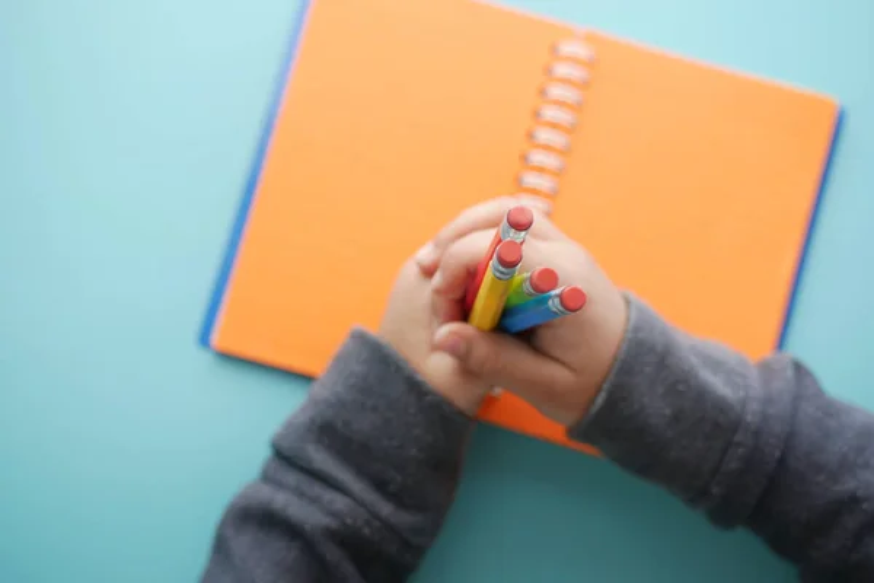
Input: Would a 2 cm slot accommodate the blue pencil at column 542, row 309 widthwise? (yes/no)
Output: yes
